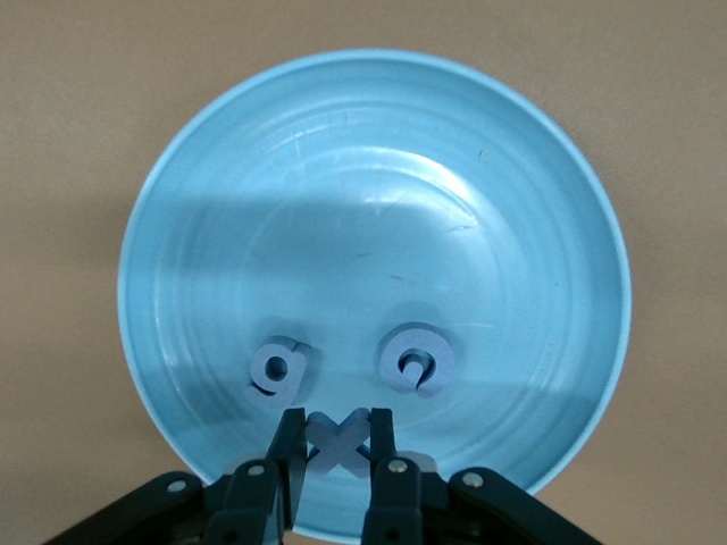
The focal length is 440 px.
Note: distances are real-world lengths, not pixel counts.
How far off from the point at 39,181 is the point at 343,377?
15.8 cm

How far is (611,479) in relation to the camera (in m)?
0.200

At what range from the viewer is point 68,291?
0.198m

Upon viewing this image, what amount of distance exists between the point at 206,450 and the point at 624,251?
18.6 cm

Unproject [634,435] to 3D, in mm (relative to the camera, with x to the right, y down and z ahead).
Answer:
(120, 72, 196)

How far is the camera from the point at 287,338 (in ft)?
0.629

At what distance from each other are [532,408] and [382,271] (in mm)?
86

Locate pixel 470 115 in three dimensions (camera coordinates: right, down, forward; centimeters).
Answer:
(3.9, -5.9, 16.4)

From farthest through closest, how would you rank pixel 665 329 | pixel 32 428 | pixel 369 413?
1. pixel 32 428
2. pixel 665 329
3. pixel 369 413

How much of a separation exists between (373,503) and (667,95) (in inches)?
7.16

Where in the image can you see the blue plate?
[375, 148]

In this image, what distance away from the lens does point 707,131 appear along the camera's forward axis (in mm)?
171

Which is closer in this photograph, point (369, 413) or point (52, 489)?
point (369, 413)

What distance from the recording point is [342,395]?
196mm

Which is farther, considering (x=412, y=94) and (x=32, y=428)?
(x=32, y=428)

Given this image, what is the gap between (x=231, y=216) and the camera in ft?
0.595

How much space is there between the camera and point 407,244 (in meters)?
0.183

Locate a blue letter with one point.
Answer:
(335, 443)

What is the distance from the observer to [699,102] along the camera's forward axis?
0.169m
